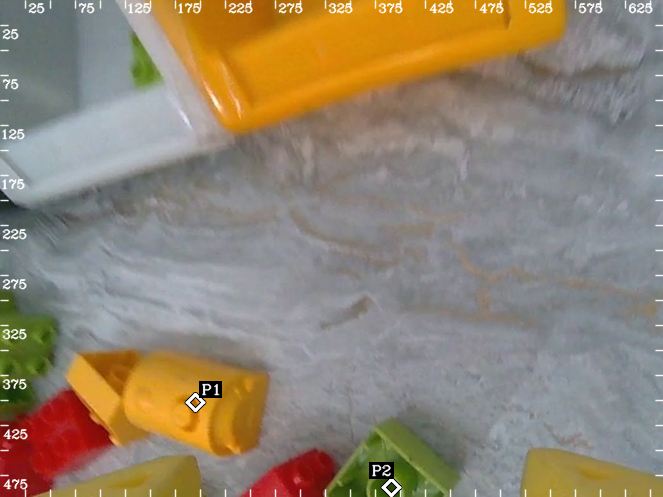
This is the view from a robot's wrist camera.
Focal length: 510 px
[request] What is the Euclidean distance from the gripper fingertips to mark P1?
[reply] The gap is 11.4 cm.
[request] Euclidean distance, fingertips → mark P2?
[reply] I estimate 8.5 cm.
